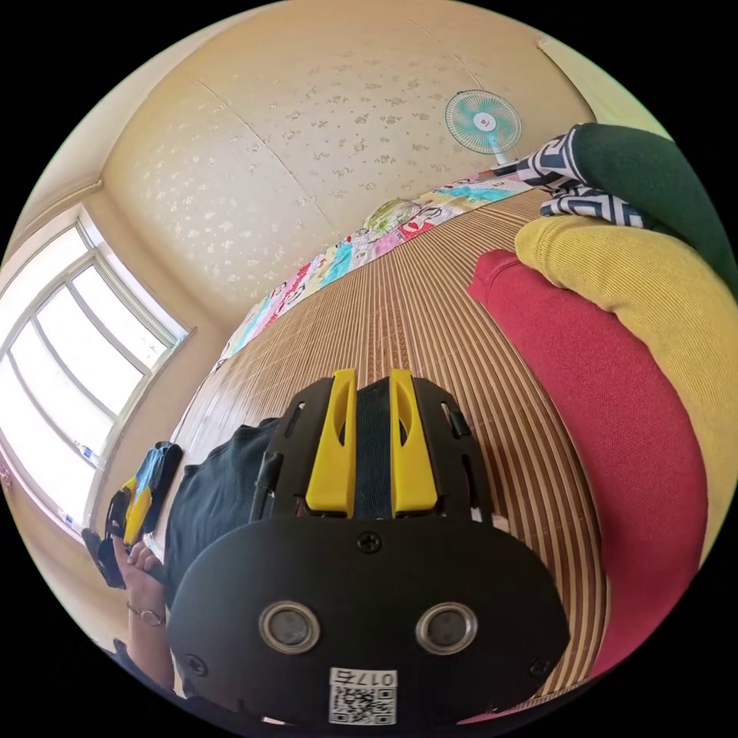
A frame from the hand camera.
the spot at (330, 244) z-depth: 1413 mm
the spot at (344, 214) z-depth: 1256 mm
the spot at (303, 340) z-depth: 530 mm
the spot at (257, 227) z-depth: 1295 mm
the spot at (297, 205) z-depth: 1199 mm
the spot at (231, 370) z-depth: 814 mm
